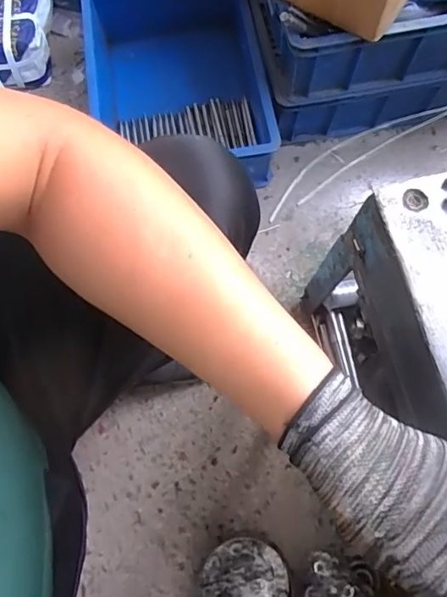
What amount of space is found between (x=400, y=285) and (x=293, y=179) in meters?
0.52

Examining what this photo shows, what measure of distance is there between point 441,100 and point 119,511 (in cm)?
83.9

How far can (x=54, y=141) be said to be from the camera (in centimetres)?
30.1

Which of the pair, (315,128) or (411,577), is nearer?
(411,577)

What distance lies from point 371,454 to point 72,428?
26.4 cm

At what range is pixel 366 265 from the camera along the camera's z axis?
1.606ft

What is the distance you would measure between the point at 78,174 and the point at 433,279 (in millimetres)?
289

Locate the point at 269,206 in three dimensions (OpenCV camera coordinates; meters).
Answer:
(0.083, -0.179, 0.881)

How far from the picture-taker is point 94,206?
29.7 cm

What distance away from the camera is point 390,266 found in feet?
1.40

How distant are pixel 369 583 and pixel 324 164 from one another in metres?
0.63

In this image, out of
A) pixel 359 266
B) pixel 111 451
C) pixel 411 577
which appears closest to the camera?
pixel 411 577

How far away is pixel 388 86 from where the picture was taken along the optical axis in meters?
0.77

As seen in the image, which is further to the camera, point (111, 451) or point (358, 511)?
point (111, 451)

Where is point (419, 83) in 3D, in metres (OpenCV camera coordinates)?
(0.325, -0.365, 0.776)

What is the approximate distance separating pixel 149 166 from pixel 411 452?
22.4 cm

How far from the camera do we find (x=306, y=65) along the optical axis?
685 mm

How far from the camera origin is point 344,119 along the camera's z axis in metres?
0.85

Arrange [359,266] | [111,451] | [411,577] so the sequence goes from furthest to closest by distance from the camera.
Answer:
[111,451]
[359,266]
[411,577]

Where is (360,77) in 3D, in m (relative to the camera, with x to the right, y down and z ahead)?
(0.216, -0.357, 0.738)

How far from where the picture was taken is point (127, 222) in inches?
11.74

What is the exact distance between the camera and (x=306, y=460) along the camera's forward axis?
0.29 m
